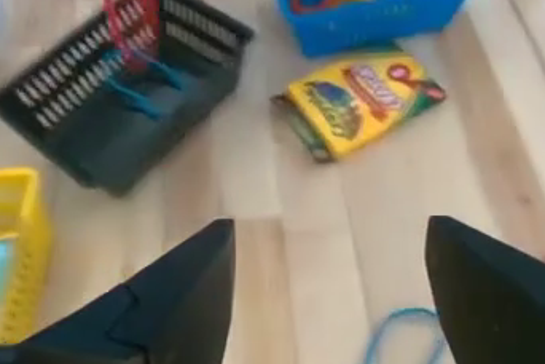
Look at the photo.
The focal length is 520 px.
1. how much do we shift the wrist sideways to center the fingers on the yellow crayon box at column 359, row 96
I need it in centimetres.
4.0 cm to the right
2. What's the forward offset of the yellow crayon box at column 359, row 96 from the fingertips along the tool axis, in centimetres?
approx. 27.6 cm
